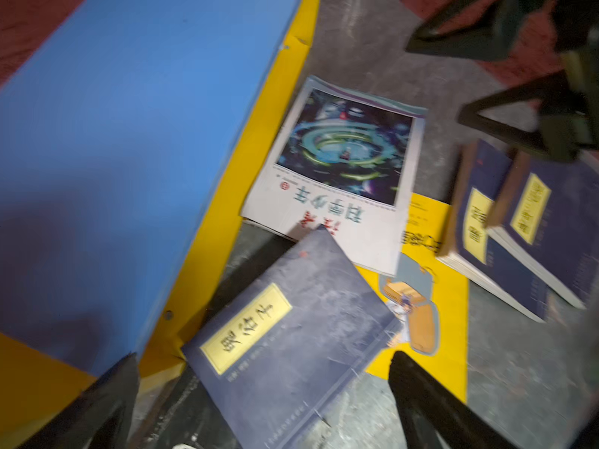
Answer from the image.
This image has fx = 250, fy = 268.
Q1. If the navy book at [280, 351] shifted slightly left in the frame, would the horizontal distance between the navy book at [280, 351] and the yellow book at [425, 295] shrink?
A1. no

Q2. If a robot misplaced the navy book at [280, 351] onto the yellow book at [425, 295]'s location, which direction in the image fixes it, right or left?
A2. left

